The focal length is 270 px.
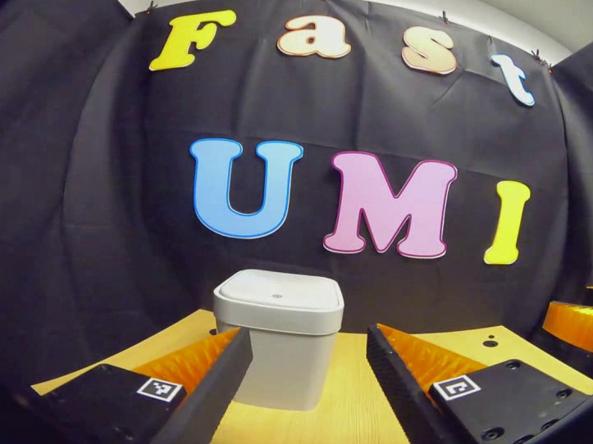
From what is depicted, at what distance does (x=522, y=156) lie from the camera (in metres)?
0.580

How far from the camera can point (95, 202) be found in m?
0.693

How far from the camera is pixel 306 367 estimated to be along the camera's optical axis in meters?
0.358

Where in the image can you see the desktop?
(309, 442)

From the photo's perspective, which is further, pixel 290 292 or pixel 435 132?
pixel 435 132

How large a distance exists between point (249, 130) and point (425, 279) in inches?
28.36

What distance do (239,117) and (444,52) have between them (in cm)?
74.8

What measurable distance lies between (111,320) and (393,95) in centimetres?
134.7

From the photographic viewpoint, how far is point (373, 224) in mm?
703

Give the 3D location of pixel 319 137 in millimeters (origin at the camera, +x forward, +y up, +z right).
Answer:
(697, 270, 63)

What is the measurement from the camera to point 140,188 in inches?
29.73

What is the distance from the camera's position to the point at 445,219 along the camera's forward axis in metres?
0.667

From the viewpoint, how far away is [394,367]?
0.093m

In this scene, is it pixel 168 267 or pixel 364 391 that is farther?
pixel 168 267

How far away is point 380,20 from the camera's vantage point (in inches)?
24.61

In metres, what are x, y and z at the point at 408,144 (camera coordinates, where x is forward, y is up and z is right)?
(0.664, 0.247, 0.318)

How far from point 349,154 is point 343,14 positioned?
62.7 cm

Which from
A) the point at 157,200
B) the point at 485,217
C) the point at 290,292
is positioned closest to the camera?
the point at 290,292

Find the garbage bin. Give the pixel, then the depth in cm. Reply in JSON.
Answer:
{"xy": [281, 348], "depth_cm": 35.7}
